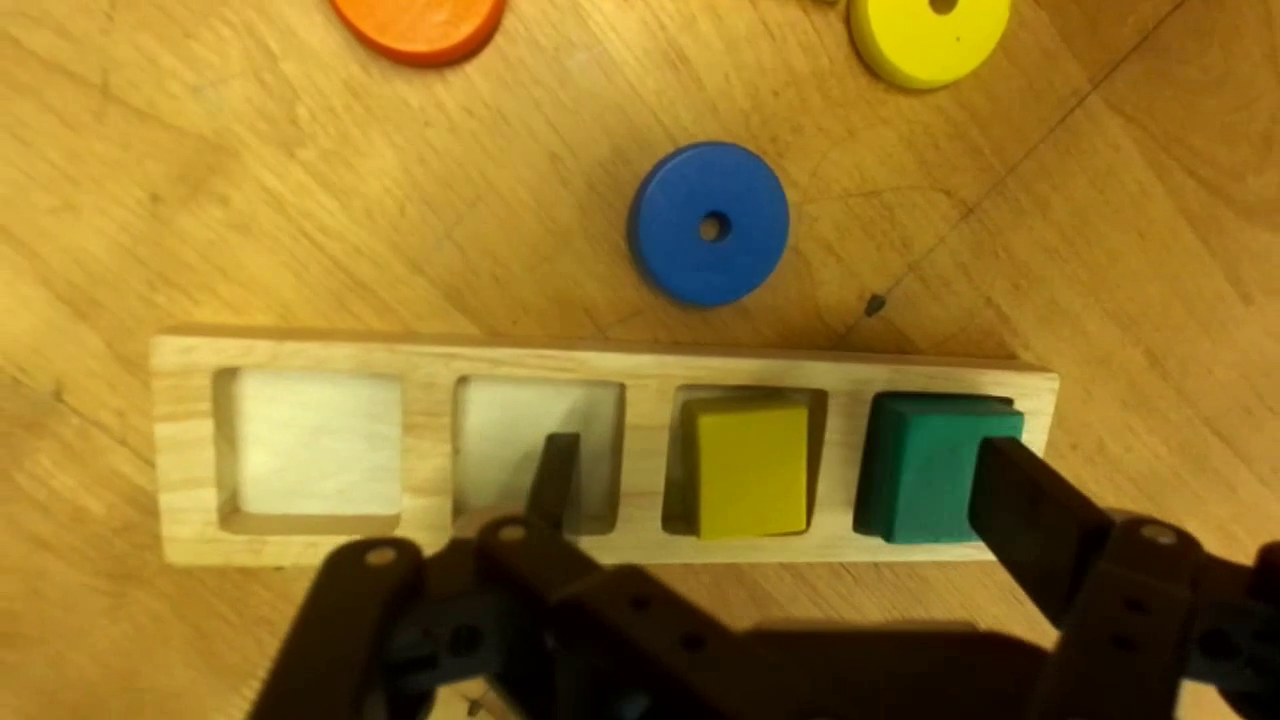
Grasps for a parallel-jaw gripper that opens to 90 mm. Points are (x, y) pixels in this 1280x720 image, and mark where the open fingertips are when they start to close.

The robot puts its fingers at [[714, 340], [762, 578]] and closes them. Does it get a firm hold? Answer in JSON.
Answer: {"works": true}

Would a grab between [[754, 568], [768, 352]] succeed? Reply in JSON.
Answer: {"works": true}

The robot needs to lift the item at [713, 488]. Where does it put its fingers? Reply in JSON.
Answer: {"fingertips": [[641, 471], [839, 458]]}

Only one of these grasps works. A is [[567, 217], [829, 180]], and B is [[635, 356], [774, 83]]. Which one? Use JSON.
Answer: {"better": "A", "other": "blocked"}

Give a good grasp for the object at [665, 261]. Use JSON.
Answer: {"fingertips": [[551, 222], [847, 228]]}

